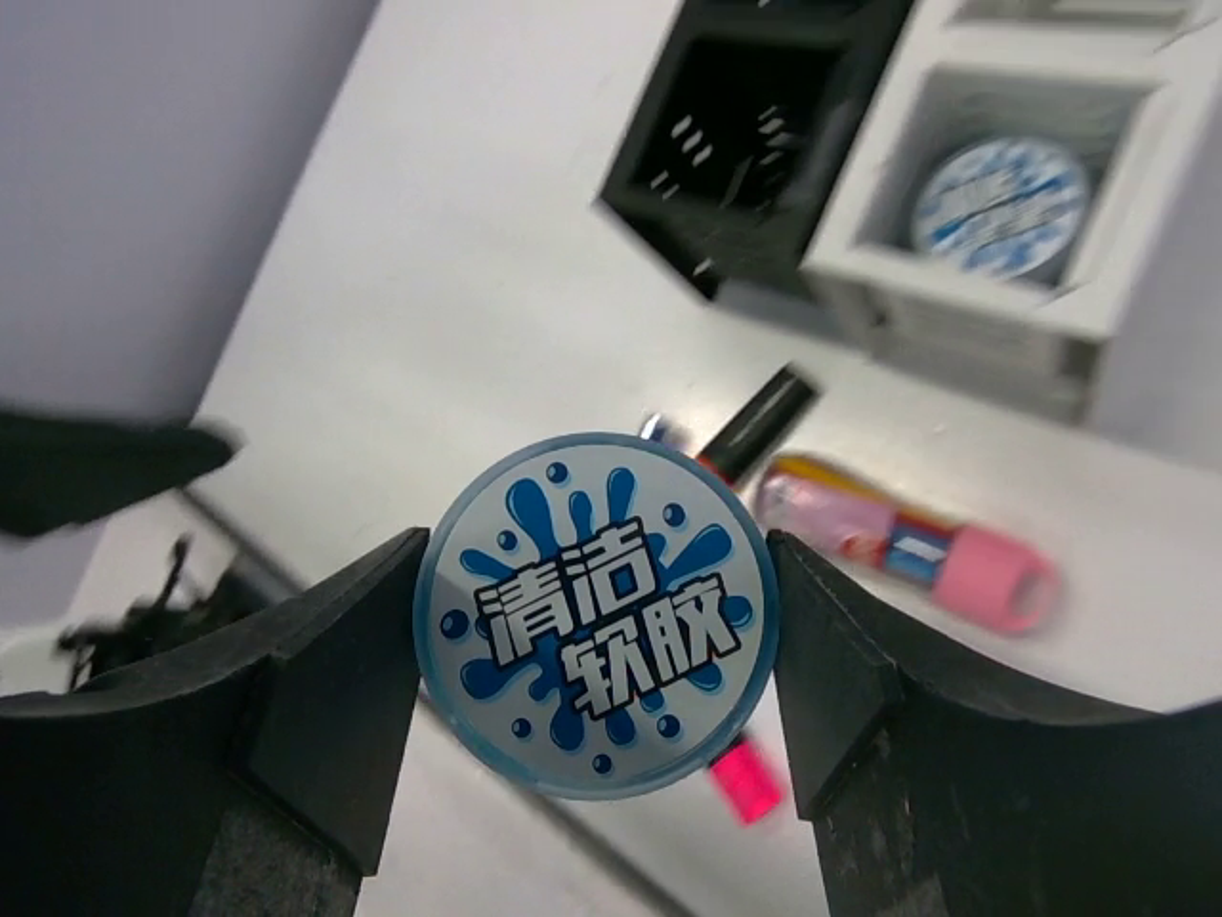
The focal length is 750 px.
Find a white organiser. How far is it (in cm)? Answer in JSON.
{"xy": [1104, 77], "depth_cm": 24.8}
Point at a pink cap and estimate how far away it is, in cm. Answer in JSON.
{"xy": [999, 583], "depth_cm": 31.3}
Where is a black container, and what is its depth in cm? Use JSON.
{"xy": [757, 96], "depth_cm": 36.2}
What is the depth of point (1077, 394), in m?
0.34
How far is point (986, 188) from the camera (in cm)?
29.3
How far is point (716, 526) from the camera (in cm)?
13.1
